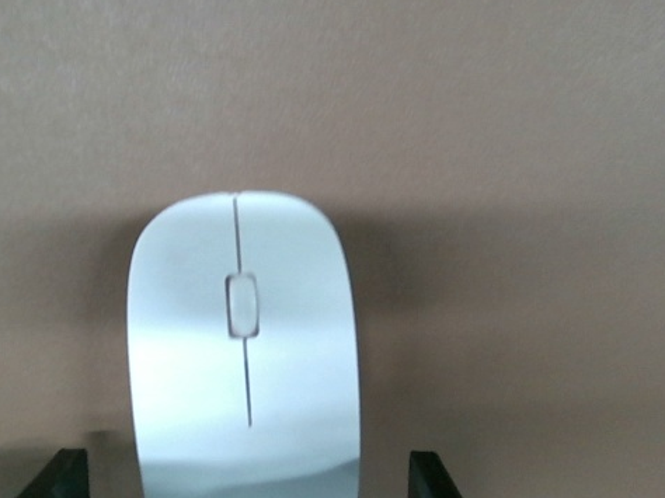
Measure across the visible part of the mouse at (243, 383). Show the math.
True size ≈ 5.7 cm
Edges: (130, 391), (358, 376)
Size in the image = √((358 − 130)² + (391 − 376)²) = 228 px
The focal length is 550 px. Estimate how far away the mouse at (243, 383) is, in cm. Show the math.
Depth = focal length × true size / size in the image = 550 × 5.7 / 228 = 13.8 cm
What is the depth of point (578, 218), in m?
0.159
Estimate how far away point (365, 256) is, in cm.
15.4
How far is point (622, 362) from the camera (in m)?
0.169
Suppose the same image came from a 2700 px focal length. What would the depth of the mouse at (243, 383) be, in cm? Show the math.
Depth = focal length × true size / size in the image = 2700 × 5.7 / 228 = 67.5 cm
